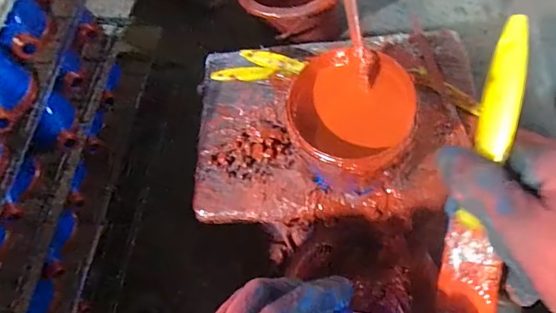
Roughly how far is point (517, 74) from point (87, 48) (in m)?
0.655

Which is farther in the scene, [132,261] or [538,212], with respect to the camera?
[132,261]

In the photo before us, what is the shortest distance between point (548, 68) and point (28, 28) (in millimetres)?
831

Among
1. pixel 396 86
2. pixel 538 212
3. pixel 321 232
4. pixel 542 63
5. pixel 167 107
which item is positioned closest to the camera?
pixel 538 212

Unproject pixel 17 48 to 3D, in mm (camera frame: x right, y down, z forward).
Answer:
(-302, -129, 586)

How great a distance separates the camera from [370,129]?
52.0 centimetres

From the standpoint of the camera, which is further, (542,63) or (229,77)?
(542,63)

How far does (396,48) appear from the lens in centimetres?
63.3

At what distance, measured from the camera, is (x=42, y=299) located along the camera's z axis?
659 mm

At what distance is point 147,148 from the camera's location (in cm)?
91.3

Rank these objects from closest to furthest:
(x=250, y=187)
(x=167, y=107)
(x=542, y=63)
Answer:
(x=250, y=187)
(x=542, y=63)
(x=167, y=107)

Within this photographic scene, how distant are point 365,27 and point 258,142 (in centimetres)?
44.5

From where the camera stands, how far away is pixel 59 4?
65.3 cm

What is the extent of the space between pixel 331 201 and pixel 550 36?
0.595 meters

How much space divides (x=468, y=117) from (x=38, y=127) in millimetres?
565

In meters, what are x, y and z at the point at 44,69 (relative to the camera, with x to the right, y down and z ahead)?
(-0.298, -0.116, 0.643)

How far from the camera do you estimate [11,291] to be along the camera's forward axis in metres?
0.621

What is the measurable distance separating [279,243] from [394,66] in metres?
0.351

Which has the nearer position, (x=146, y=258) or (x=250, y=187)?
(x=250, y=187)

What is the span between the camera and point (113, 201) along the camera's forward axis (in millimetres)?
855

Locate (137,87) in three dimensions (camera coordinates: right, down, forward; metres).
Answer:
(-0.251, -0.129, 0.883)

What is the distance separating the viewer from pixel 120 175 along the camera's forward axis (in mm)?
866

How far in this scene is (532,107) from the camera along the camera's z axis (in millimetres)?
770
